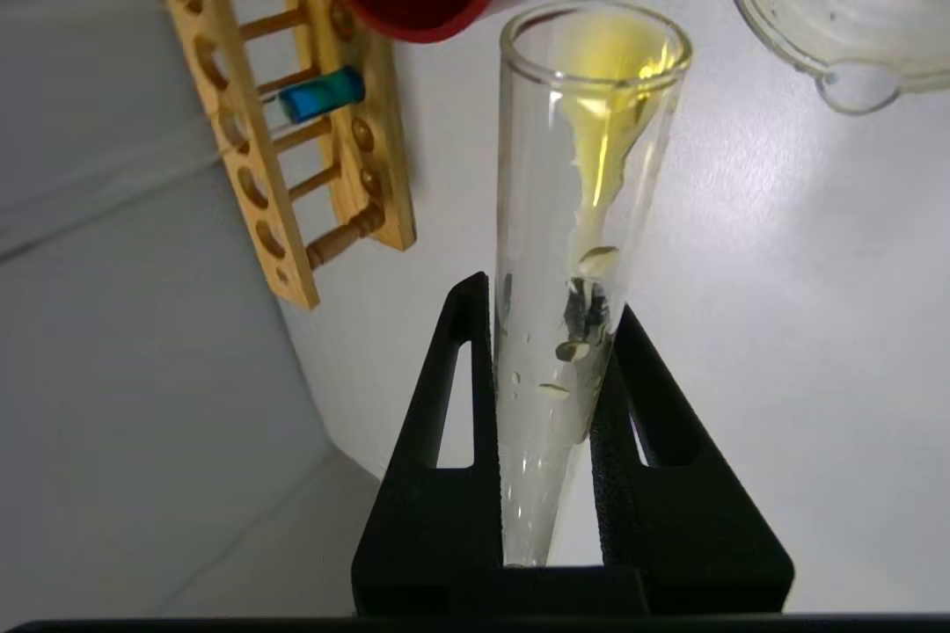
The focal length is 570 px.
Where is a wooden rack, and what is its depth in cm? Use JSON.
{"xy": [357, 133], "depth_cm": 32.4}
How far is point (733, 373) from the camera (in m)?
0.261
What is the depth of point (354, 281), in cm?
45.0
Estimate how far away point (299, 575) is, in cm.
82.9
